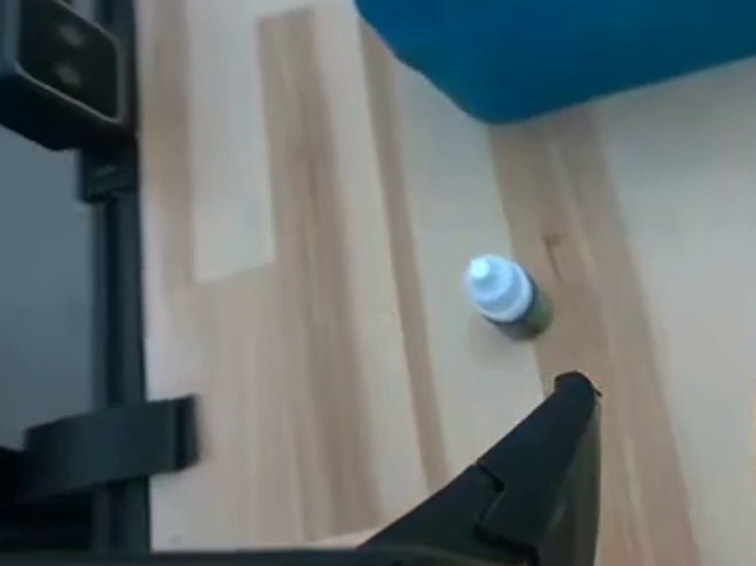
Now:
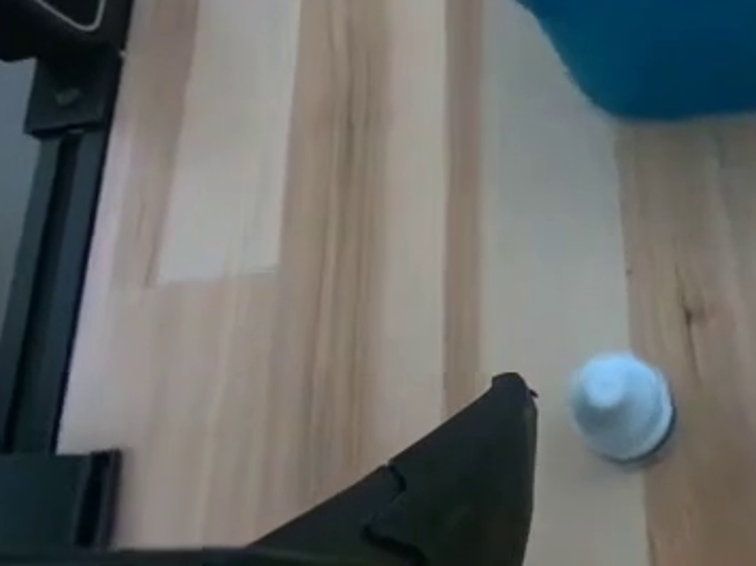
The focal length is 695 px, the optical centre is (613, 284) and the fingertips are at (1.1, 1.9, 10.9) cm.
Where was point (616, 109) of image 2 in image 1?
[486, 119]
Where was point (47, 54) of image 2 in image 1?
[88, 143]
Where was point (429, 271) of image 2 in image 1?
[379, 249]
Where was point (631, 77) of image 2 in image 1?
[493, 99]
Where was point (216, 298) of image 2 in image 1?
[237, 288]
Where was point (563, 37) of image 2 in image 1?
[443, 83]
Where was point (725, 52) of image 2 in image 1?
[543, 71]
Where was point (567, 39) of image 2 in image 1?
[446, 84]
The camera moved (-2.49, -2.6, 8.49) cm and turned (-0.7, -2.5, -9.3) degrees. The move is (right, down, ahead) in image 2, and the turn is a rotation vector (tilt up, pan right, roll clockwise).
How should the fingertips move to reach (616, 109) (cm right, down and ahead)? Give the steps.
Same point in image 1: (486, 119)
Lens distortion: small
Corrected for the turn = (486, 119) rotated by (0.7, 2.5, 9.3) degrees = (545, 95)
Parallax in x = 545 - 616 = -71 px
Pixels from centre = 545 - 613 = -68 px
Depth = (focal length * move right - pixels from centre * move ahead) / parallax = (695 * (-2.49) - (-68) * 8.49) / (-71) = (-1730.55 - (-577.32)) / (-71) = -1153.23 / (-71) = 16.2 cm
Right of the camera = (x - centre x) * depth / focal length = (616 - 613) * 16.2 / 695 = 0.1 cm
Down from the camera = (y - centre y) * depth / focal length = (109 - 284) * 16.2 / 695 = -4.1 cm
Offset = (right, down, depth) - fingertips = (0.1, -4.1, 16.2) - (1.1, 1.9, 10.9) = (-1.0, -6.0, 5.3) cm
If I closed now, would that point be between the fingertips? no
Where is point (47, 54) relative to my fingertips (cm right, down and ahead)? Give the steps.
Same point in image 1: (88, 143)
Lens distortion: small
Corrected for the turn = (88, 143) rotated by (0.7, 2.5, 9.3) degrees = (162, 60)
Parallax in x = 162 - 47 = 115 px
Pixels from centre = 162 - 613 = -451 px
Depth = (focal length * move right - pixels from centre * move ahead) / parallax = (695 * (-2.49) - (-451) * 8.49) / 115 = (-1730.55 - (-3828.99)) / 115 = 2098.44 / 115 = 18.2 cm
Right of the camera: about -15.0 cm
Down from the camera: about -6.2 cm
Offset = (right, down, depth) - fingertips = (-15.0, -6.2, 18.2) - (1.1, 1.9, 10.9) = (-16.1, -8.1, 7.3) cm
If I closed now, would that point be between the fingertips? no
